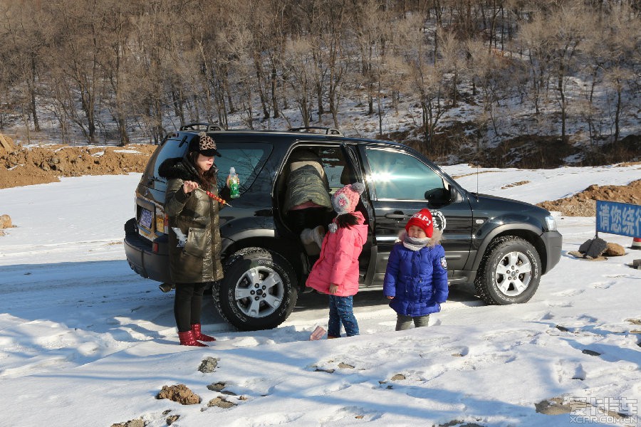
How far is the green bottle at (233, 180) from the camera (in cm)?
539.1
